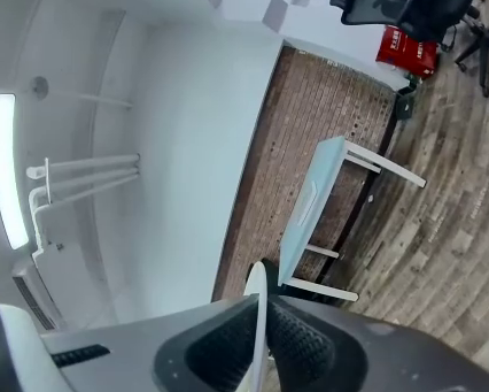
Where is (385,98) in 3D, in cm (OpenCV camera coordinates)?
(154.9, -116.7, 149.7)

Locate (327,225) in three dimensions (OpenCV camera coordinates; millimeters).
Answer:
(1029, 359, 1976)

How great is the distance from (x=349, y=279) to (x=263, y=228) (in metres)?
1.19

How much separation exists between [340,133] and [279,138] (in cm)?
68.3

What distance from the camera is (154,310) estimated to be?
3.02 meters

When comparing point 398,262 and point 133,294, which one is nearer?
point 398,262

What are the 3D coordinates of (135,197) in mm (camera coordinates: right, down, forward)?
(-1570, -9, 2350)

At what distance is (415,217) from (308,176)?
107.2 cm

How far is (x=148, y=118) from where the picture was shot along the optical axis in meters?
2.02

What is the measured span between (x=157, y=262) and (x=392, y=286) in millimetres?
3052

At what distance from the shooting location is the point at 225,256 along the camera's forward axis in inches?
95.47

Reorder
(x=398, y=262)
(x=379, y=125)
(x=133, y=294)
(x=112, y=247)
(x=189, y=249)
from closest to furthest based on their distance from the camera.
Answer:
(x=398, y=262), (x=379, y=125), (x=189, y=249), (x=112, y=247), (x=133, y=294)

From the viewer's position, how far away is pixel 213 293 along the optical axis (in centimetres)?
264.8

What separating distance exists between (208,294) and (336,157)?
8.794ft

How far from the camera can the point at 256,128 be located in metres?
1.92

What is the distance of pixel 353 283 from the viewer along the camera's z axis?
144.3 cm

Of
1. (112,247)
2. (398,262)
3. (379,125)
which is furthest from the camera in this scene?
(112,247)

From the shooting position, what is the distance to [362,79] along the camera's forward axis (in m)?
1.51

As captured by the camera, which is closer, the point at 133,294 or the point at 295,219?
the point at 295,219

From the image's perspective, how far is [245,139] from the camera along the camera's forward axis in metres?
1.84

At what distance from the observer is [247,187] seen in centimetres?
210.9

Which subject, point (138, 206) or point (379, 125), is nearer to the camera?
point (379, 125)

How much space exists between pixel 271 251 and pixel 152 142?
209.0cm
